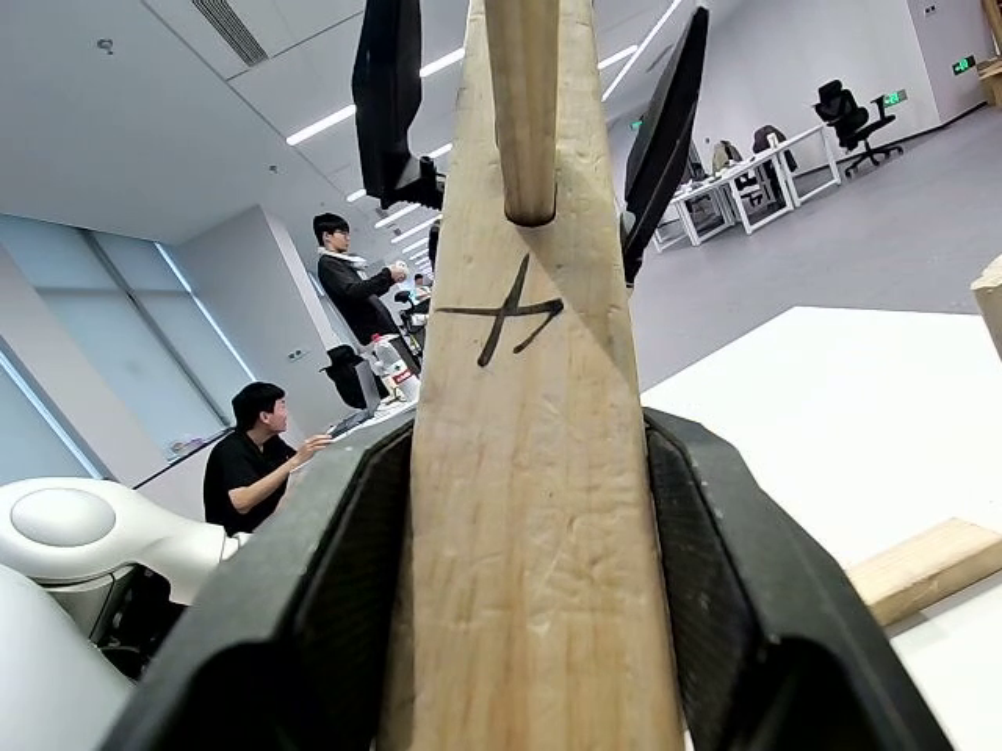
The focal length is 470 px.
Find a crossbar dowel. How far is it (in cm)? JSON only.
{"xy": [526, 110], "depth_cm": 7.9}
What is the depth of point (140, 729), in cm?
5.0
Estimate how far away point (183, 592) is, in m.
0.28
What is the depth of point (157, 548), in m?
0.27
